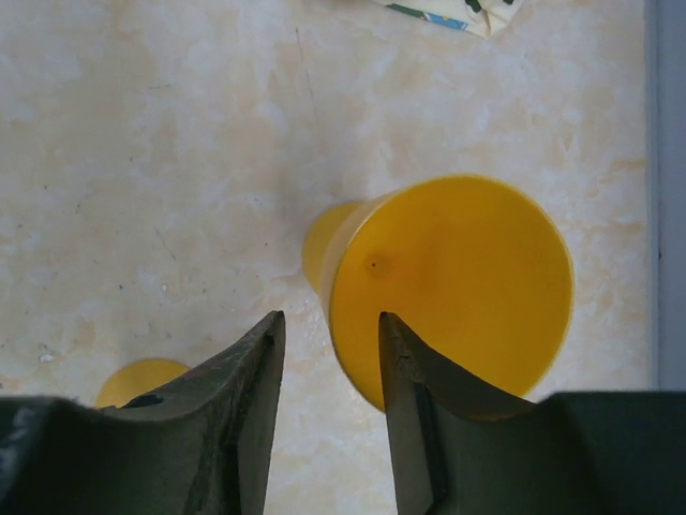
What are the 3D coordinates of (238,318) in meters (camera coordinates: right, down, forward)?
(-0.071, 0.039, 0.285)

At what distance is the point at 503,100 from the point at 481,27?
53 millimetres

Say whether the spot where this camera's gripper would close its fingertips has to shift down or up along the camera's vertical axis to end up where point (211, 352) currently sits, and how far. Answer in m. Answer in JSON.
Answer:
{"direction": "down", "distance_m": 0.042}

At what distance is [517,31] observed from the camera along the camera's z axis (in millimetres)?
308

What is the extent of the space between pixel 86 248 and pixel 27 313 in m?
0.054

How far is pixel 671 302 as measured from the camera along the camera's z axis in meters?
0.353

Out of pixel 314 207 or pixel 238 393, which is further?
pixel 314 207

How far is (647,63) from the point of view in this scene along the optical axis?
331 mm

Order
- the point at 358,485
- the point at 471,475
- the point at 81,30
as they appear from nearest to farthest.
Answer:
1. the point at 471,475
2. the point at 81,30
3. the point at 358,485

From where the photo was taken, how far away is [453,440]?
2.27 inches

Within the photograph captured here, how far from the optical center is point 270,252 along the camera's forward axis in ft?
0.937

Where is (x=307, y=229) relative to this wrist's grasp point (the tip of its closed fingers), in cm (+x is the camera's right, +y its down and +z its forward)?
(-2.1, -4.2, 14.0)

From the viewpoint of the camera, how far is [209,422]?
0.061m

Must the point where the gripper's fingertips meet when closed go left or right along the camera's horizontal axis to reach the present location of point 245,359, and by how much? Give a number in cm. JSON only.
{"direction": "left", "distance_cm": 1.9}

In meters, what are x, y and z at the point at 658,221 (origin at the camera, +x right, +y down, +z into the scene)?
(0.262, -0.033, 0.344)

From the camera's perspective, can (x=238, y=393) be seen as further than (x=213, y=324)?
No

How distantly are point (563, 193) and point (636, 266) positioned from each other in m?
0.092

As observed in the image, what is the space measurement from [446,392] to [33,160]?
28.7 cm

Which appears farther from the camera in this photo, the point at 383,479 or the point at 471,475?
the point at 383,479

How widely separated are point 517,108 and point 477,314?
221 millimetres

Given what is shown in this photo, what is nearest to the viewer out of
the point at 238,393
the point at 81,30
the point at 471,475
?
the point at 471,475

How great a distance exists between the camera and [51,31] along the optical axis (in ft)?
0.827

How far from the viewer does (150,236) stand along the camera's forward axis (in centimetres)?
27.1

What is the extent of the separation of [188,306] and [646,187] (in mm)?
367

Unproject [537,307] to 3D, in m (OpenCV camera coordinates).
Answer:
(0.064, 0.015, 0.138)

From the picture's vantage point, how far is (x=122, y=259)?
0.269 m

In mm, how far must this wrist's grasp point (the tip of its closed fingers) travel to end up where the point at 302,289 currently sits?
144
